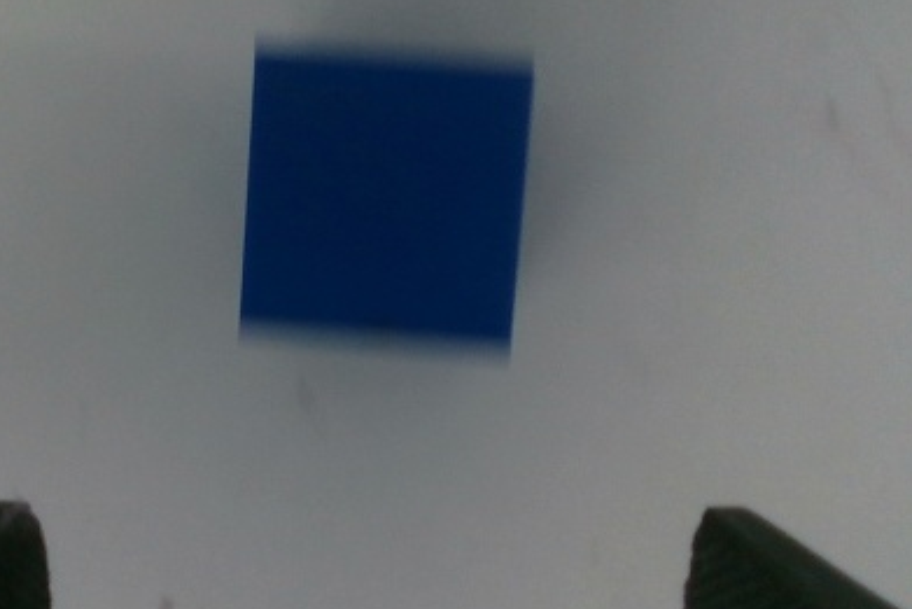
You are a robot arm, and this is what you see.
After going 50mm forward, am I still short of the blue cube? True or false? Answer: true
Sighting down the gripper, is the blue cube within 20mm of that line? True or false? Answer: false
